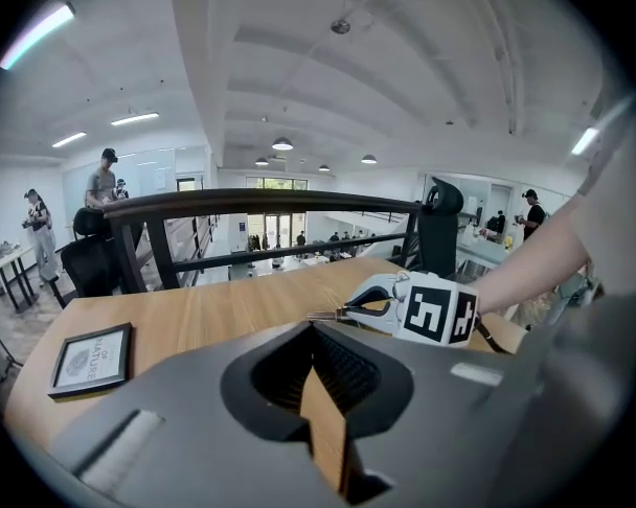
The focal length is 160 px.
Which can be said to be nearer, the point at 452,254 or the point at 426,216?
the point at 426,216

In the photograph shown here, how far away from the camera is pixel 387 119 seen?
385.3 centimetres

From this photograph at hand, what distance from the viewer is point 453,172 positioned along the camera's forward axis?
12.714 feet

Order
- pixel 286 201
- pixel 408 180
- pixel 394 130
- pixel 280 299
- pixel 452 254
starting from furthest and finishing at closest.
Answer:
1. pixel 408 180
2. pixel 394 130
3. pixel 452 254
4. pixel 286 201
5. pixel 280 299

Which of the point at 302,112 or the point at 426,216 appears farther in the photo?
the point at 302,112

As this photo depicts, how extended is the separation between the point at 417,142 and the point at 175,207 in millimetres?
6724

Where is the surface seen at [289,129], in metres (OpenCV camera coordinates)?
(-0.982, -4.380, 4.584)

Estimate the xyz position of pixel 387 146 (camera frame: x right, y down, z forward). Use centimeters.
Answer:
(282.4, -427.3, 531.0)

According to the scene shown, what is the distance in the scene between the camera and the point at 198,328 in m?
0.257

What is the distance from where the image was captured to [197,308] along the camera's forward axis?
12.03 inches

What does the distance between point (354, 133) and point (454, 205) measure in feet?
20.055

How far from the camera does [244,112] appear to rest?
331.9 cm

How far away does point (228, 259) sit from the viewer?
518 millimetres

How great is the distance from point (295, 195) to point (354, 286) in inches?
14.51

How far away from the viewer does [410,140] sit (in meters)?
4.479

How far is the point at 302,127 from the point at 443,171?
500.1 cm

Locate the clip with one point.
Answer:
[327, 318]

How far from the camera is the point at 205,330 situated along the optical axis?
0.257 meters
